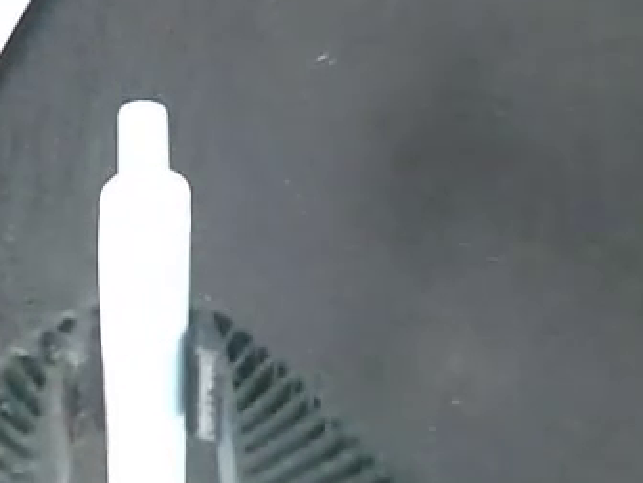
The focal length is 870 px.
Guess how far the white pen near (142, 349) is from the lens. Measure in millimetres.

122 millimetres

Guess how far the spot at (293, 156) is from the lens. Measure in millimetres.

202 millimetres

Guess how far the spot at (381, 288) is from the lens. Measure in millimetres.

216 millimetres

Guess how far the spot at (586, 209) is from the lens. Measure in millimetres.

219 millimetres

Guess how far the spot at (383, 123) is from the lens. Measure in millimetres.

203 millimetres

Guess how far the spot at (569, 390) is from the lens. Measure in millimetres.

233 millimetres

